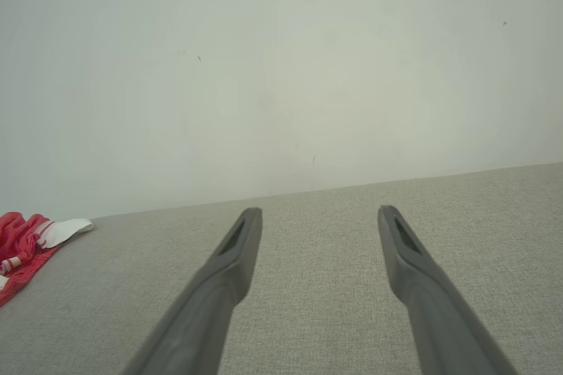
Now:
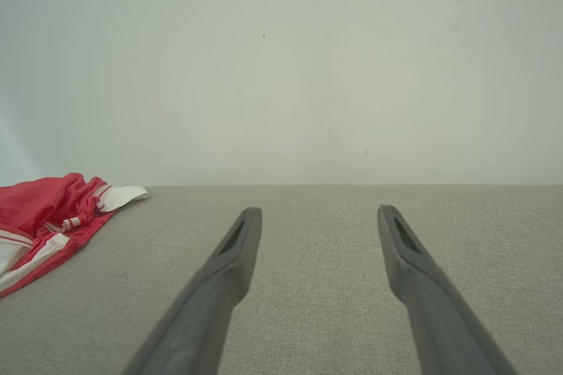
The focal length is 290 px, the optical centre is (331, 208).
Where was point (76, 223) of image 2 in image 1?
[17, 262]
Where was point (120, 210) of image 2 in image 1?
[64, 245]
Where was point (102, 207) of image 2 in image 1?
[43, 244]
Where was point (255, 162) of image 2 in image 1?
[206, 182]
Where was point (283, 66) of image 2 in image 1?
[221, 86]
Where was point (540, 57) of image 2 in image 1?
[454, 59]
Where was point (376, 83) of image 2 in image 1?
[312, 95]
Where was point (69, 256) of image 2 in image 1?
[9, 297]
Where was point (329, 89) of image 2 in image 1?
[269, 104]
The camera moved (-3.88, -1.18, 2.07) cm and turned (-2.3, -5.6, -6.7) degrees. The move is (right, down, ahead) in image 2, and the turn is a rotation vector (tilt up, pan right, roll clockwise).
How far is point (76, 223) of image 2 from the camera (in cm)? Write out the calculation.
In image 1: (17, 262)
Lens distortion: too large to triangulate
Estimated depth ≈ 42.6 cm
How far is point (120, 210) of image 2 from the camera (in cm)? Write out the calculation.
In image 1: (64, 245)
Lens distortion: too large to triangulate
Estimated depth ≈ 49.0 cm
